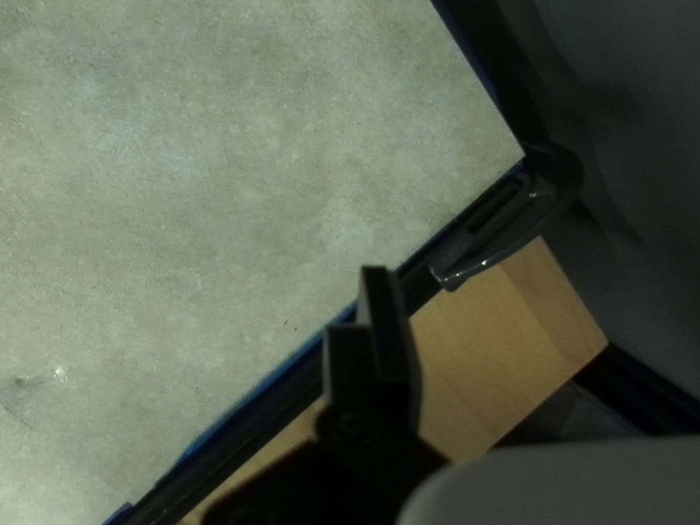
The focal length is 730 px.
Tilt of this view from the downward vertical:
29°
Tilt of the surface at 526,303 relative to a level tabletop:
1°
